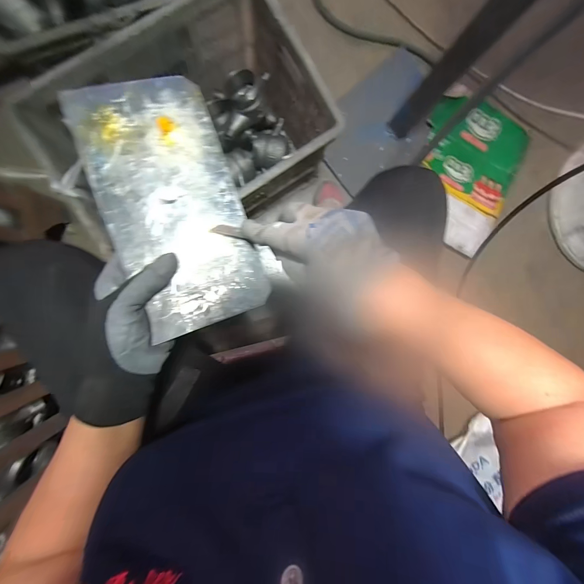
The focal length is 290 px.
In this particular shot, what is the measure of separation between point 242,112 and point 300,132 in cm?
12.7

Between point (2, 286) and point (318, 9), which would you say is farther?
point (318, 9)

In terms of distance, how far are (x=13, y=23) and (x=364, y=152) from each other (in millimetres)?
674

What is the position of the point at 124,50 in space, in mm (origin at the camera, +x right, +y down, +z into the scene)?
(-264, -380, 457)

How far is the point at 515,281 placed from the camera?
77.6 centimetres

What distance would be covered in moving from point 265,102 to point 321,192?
23.5 centimetres

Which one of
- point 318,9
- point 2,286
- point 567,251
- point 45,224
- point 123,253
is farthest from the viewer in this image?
point 567,251

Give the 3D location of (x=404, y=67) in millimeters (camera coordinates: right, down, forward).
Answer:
(271, -538, 697)

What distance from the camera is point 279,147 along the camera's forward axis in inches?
26.13

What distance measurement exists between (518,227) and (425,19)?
0.573 meters

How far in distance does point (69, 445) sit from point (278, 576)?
0.706ft

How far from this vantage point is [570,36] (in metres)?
0.798

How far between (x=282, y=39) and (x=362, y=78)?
0.988ft

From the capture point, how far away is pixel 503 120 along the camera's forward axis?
75.7cm

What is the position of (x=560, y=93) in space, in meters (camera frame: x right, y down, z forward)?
(0.806, -0.596, 0.873)

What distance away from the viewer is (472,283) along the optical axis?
2.464 feet

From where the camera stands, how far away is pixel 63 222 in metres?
0.674

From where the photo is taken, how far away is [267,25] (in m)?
0.493

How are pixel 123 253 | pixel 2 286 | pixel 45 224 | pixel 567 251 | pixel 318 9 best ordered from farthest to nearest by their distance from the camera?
pixel 567 251 → pixel 318 9 → pixel 45 224 → pixel 2 286 → pixel 123 253

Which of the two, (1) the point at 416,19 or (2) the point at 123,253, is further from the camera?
(1) the point at 416,19

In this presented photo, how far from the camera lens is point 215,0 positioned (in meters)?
0.487

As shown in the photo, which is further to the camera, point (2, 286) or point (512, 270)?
point (512, 270)

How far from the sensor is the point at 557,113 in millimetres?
733
